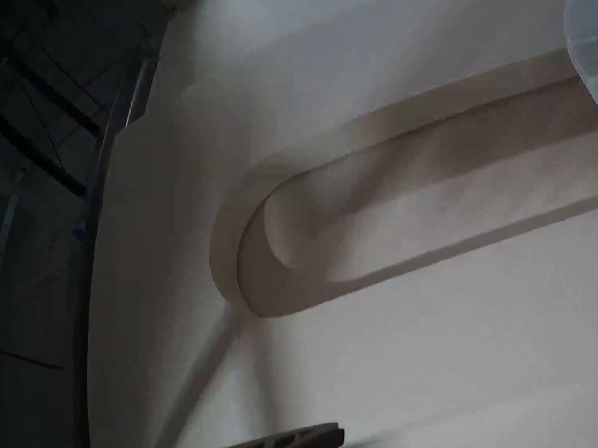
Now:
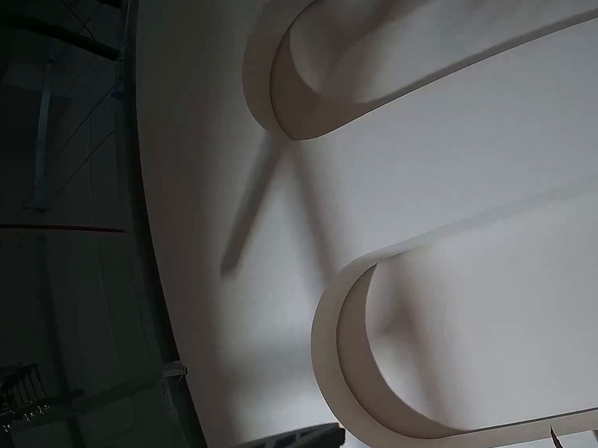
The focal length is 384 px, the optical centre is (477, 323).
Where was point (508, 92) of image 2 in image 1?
[485, 286]
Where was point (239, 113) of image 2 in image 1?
[202, 280]
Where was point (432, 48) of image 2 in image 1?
[408, 236]
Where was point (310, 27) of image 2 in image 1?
[287, 202]
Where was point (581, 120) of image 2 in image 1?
[557, 315]
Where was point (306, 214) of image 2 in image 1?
[262, 397]
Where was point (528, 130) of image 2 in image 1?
[506, 323]
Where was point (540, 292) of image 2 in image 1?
out of view
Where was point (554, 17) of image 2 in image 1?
[524, 214]
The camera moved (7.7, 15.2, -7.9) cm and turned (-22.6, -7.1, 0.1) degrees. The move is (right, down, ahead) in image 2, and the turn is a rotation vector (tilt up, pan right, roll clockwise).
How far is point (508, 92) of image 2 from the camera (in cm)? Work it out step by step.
Match in image 1: (485, 286)
Lens distortion: too large to triangulate
Depth ≈ 121.7 cm
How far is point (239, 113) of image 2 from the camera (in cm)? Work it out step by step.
Match in image 1: (202, 280)
Lens distortion: too large to triangulate
Depth ≈ 149.5 cm
